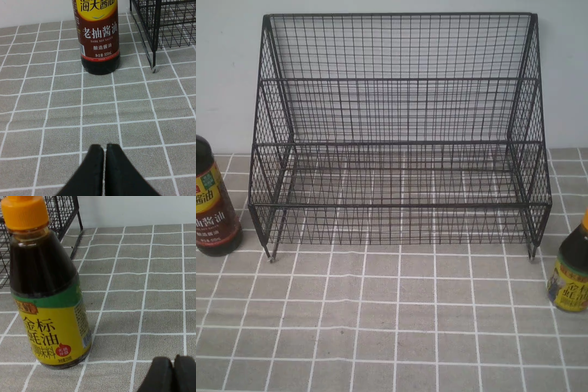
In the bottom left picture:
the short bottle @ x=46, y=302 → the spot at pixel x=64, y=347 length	2.1 inches.
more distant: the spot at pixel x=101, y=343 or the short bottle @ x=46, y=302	The spot at pixel x=101, y=343.
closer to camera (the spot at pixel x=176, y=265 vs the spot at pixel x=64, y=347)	The spot at pixel x=64, y=347.
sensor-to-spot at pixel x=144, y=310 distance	15.7 inches.
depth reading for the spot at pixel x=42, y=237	11.0 inches.
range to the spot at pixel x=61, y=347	12.7 inches.
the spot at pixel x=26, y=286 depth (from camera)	11.2 inches.
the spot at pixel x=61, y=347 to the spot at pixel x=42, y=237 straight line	4.0 inches.
